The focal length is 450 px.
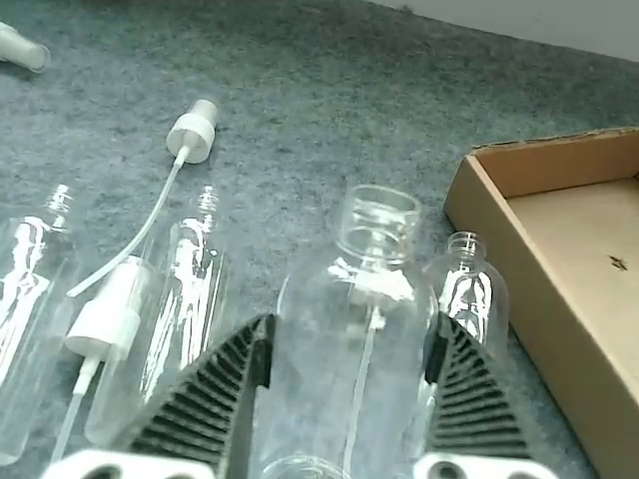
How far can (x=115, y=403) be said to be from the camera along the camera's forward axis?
0.173 metres

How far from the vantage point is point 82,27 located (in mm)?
323

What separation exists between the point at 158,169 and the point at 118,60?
0.362 feet

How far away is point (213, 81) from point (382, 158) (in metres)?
0.127

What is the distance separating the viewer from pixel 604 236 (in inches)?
10.29

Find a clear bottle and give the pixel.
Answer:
[351,330]

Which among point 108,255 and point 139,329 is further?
point 108,255

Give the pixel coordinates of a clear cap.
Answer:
(379, 214)

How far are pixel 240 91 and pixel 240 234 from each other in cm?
12.1

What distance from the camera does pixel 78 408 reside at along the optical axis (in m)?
0.170

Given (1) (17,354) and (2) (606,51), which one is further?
(2) (606,51)

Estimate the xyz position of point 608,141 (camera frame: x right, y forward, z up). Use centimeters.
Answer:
(16.0, 26.0, 5.7)

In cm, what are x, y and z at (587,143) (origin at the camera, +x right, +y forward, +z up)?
(14.5, 25.5, 5.5)

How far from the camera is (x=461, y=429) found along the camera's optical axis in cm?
8.5

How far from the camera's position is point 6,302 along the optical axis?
16.4cm

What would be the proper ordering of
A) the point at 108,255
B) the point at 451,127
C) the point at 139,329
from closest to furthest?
the point at 139,329 → the point at 108,255 → the point at 451,127

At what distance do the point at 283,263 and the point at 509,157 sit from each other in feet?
0.438

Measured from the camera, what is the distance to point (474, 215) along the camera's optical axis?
0.227m

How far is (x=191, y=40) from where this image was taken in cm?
33.1
